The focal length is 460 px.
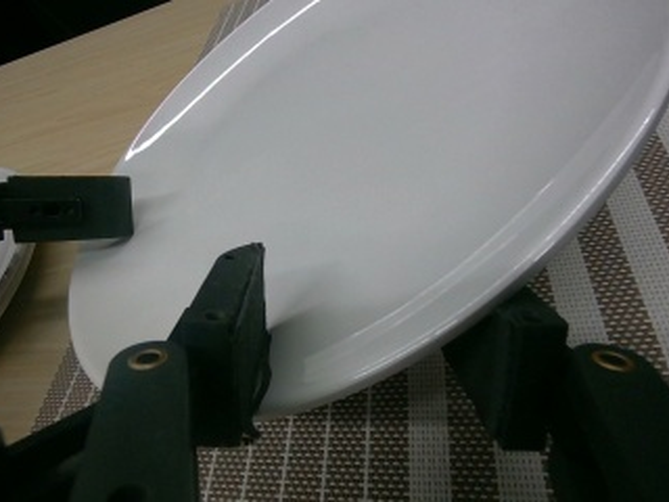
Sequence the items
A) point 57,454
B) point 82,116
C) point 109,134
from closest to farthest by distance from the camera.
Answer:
1. point 57,454
2. point 109,134
3. point 82,116

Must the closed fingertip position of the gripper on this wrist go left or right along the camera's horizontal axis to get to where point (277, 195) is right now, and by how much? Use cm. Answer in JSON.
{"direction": "left", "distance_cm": 2.4}

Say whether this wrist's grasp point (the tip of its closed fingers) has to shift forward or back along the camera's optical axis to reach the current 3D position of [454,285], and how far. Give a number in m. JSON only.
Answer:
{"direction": "back", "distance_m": 0.029}

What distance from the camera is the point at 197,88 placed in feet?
0.712

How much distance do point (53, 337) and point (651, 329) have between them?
23.3 centimetres

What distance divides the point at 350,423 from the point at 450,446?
0.030 metres

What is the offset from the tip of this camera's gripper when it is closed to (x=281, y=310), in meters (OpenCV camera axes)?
(-0.017, 0.008, -0.004)

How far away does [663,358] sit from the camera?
12.4cm

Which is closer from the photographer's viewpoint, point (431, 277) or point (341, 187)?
point (431, 277)

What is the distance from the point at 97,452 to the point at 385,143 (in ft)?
0.371

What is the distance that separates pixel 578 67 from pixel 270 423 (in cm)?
13.0

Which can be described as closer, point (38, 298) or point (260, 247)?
point (260, 247)

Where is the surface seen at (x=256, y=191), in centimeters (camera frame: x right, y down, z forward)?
(-2.9, -2.2, 16.8)

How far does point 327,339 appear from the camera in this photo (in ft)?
0.306

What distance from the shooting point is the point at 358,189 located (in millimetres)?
132

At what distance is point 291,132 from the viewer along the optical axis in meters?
0.176

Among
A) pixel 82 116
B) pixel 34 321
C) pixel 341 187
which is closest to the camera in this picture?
pixel 341 187

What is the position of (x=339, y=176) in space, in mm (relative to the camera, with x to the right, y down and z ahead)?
(2, -24, 144)

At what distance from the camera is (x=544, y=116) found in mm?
97

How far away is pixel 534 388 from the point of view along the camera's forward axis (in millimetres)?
71

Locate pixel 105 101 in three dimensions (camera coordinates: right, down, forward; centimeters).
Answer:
(-18.1, -11.8, 35.0)

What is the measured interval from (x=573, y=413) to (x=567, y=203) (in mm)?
33

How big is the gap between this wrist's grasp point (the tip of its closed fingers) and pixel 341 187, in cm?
3.7

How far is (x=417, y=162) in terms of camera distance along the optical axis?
4.75 inches

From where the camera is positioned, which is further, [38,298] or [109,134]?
[109,134]

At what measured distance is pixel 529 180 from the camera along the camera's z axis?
0.297ft
